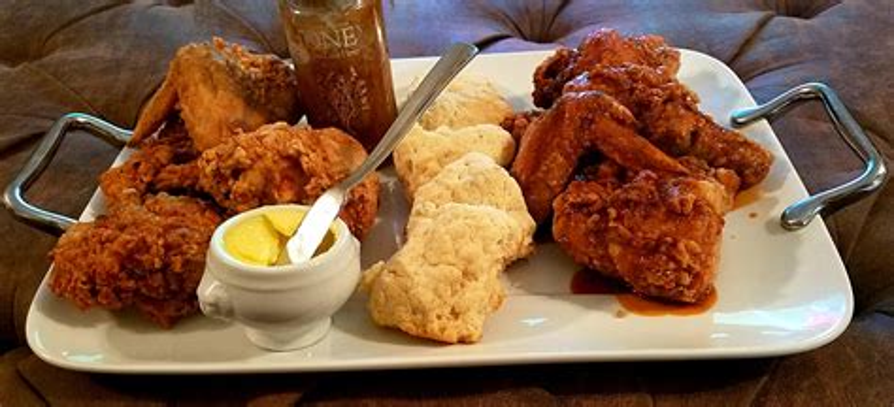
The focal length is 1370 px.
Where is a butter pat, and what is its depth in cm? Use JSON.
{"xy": [268, 236], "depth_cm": 68.6}
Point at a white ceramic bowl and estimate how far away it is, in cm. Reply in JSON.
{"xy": [280, 289], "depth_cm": 65.2}
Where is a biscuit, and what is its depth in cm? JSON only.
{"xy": [447, 151], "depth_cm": 78.7}
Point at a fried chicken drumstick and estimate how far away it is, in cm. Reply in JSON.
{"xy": [289, 172], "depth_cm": 74.3}
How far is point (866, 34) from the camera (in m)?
0.98
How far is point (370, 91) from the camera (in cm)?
81.6
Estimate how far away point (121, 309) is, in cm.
71.9
